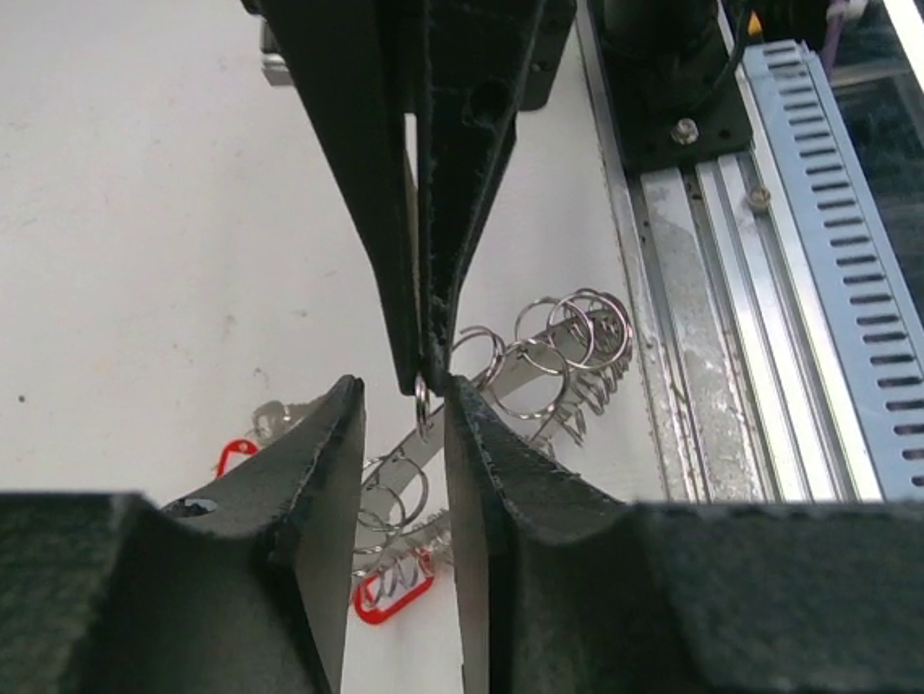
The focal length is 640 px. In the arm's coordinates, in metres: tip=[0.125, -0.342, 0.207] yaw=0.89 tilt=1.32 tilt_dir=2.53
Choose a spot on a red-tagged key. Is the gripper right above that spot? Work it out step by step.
Red-tagged key: at (407, 581)
Where the gripper would land: (510, 502)
Offset right in the image ≈ -0.053 m
Offset up in the image ≈ -0.036 m
Image right, in the arm's axes = (cos(yaw), sin(yaw)) = (cos(0.89), sin(0.89)) = (0.629, 0.777)
Image up, in the arm's axes = (-sin(yaw), cos(yaw)) = (-0.777, 0.629)
Move = offset right × image right + offset up × image up = -0.053 × (0.629, 0.777) + (-0.036) × (-0.777, 0.629) = (-0.005, -0.064) m
New position = tip + move = (0.125, -0.342) + (-0.005, -0.064) = (0.120, -0.406) m
Distance to move = √((-0.005)² + (-0.064)²) = 0.064 m
Lined up (within 0.02 m)? 0.064 ≥ 0.02, so no
